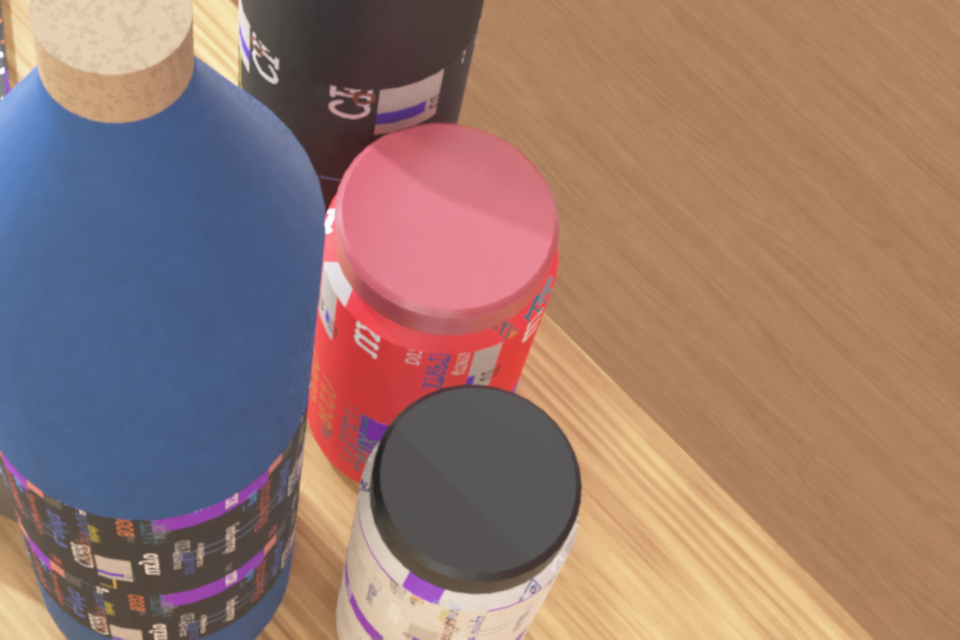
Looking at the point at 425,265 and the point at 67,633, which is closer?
the point at 425,265

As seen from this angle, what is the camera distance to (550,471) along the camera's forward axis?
1.539ft

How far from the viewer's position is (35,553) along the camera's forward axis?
19.60 inches

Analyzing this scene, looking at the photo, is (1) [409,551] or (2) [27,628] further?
(2) [27,628]

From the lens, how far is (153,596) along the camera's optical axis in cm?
48.6

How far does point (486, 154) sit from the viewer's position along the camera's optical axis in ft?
1.665

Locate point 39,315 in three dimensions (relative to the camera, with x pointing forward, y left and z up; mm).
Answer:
(351, 93, 1)

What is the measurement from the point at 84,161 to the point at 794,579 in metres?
0.367

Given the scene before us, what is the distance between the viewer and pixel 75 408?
1.208ft

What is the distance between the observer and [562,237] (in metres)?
1.746

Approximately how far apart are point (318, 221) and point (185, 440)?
6.0 cm

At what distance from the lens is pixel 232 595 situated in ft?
1.676

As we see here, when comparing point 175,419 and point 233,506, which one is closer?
point 175,419

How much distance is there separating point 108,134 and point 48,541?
184mm

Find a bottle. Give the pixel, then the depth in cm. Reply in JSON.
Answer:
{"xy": [152, 327], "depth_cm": 35.2}

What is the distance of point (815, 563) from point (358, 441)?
1.127 metres

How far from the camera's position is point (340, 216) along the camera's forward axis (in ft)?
1.612

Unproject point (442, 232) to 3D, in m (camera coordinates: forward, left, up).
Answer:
(0.493, 0.011, 0.026)
